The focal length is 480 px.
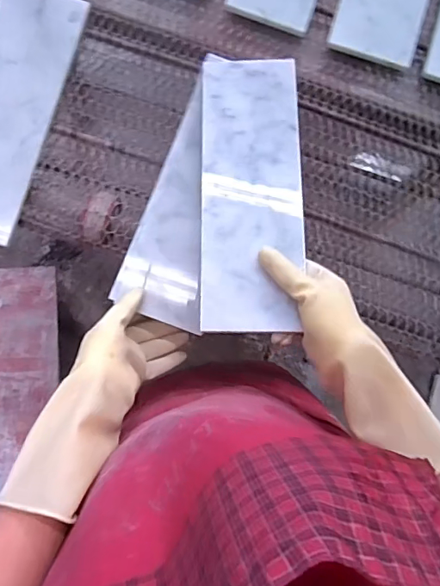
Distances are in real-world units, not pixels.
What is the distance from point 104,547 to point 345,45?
603 millimetres

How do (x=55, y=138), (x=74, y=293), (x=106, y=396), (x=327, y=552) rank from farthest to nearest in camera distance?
(x=74, y=293) > (x=55, y=138) > (x=106, y=396) > (x=327, y=552)

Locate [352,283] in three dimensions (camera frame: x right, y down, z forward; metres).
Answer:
(0.160, -0.012, 0.595)

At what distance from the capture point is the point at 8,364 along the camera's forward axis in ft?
3.560

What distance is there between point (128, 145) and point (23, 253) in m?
0.849

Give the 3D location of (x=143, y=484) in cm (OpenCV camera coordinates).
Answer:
(-5.2, 13.0, 33.0)

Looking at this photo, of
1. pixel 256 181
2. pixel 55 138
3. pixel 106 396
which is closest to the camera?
pixel 106 396

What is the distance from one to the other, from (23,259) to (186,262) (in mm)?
922

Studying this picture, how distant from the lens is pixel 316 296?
0.446 m

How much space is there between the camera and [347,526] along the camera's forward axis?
0.662 feet

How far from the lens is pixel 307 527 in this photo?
191mm

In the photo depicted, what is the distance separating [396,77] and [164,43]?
0.298m

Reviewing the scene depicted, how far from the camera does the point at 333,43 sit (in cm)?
60.9

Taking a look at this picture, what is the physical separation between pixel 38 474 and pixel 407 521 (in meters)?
0.290

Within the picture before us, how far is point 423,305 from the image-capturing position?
1.992 ft

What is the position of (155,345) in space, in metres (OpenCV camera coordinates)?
(-0.076, 0.061, 0.566)

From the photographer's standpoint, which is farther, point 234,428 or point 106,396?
point 106,396

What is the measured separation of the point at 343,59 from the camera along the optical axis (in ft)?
2.044

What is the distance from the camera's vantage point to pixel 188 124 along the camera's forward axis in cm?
56.0

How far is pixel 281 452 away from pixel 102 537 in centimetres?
13.5

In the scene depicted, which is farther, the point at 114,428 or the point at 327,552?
the point at 114,428

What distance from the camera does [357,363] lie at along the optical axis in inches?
17.13

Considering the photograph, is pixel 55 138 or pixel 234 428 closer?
pixel 234 428
